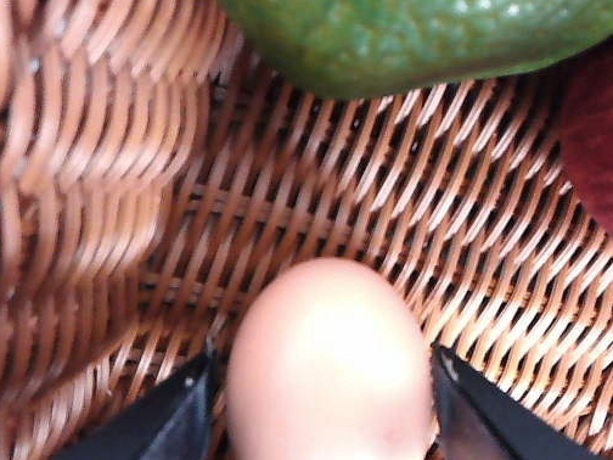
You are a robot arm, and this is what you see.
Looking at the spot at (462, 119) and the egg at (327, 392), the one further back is the spot at (462, 119).
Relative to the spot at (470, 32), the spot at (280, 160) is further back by 5cm.
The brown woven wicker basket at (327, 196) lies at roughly 13cm from the camera.
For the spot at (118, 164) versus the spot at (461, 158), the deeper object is the spot at (461, 158).
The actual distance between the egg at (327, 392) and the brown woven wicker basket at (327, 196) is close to 5cm.
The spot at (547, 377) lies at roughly 15cm from the camera.
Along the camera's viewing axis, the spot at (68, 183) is 9cm out.
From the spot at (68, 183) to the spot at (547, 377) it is 13cm.
